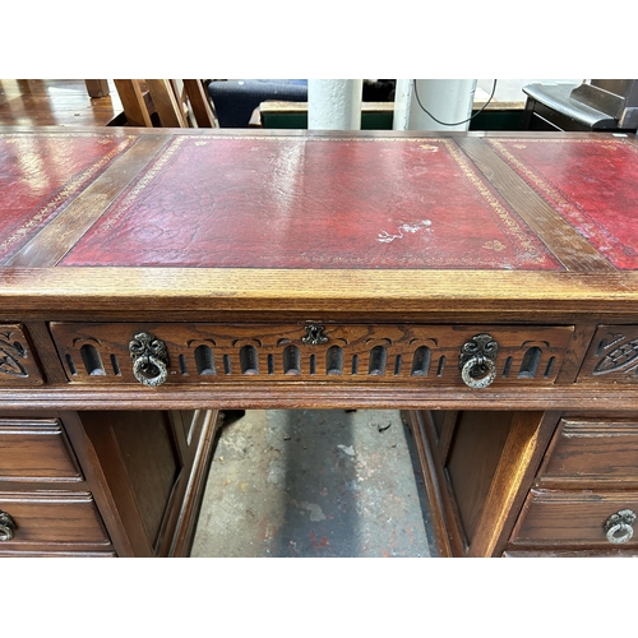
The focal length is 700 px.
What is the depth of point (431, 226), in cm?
87.0
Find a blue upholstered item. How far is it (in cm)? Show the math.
Pixel: (252, 97)
Edge pixels: (215, 105), (306, 86)
Span in pixels = √((306 - 215)² + (105 - 86)²) = 93 px
Real span ≈ 30.3 cm
Distance from the camera = focal length × real span / span in pixels = 700 × 30.3 / 93 = 228.1 cm
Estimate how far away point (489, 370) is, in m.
0.81
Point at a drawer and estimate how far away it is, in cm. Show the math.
Pixel: (308, 354)
Edge pixels: (59, 350), (564, 354)
Span in pixels = √((564 - 59)² + (354 - 350)²) = 505 px
Real span ≈ 59.0 cm
Distance from the camera = focal length × real span / span in pixels = 700 × 59.0 / 505 = 81.8 cm
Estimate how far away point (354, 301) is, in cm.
75.3
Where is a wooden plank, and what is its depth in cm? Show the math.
Pixel: (536, 211)
Edge pixels: (456, 138), (602, 272)
Span in pixels = √((602 - 456)² + (272 - 138)²) = 198 px
Real span ≈ 25.5 cm
Distance from the camera = focal length × real span / span in pixels = 700 × 25.5 / 198 = 90.2 cm
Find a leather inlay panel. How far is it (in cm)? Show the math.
Pixel: (313, 208)
Edge pixels: (110, 208), (527, 227)
Span in pixels = √((527 - 110)² + (227 - 208)²) = 417 px
Real span ≈ 54.2 cm
Distance from the camera = focal length × real span / span in pixels = 700 × 54.2 / 417 = 91.0 cm
